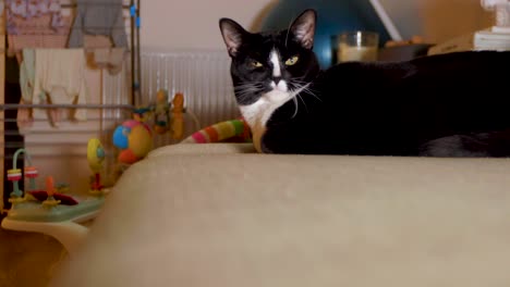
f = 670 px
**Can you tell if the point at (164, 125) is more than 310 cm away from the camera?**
no

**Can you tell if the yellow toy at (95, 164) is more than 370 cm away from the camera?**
no

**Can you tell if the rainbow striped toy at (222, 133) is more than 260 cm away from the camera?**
no

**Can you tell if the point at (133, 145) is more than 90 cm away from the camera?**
yes

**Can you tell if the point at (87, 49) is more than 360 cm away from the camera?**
no

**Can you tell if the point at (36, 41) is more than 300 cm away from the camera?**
no

